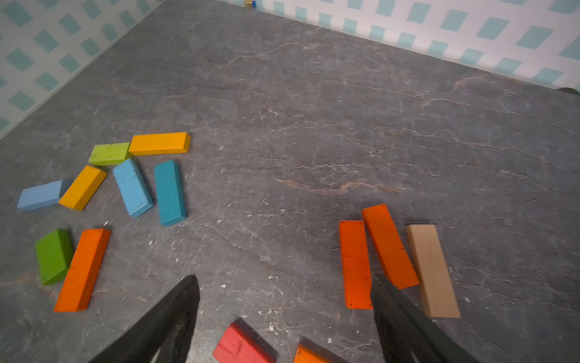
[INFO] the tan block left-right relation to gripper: Right.
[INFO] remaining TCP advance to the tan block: 10 cm.
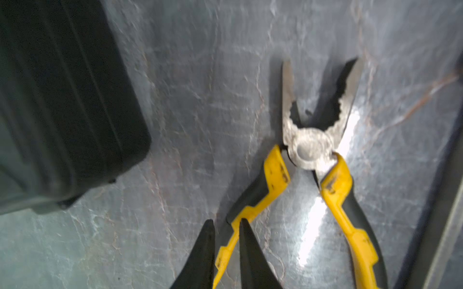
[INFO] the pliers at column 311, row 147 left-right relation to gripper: Right.
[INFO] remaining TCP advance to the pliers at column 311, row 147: 1 cm.
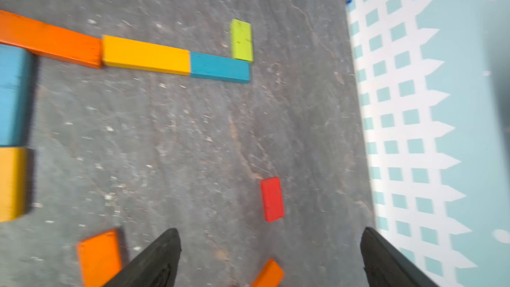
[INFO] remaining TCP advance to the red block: 17 cm.
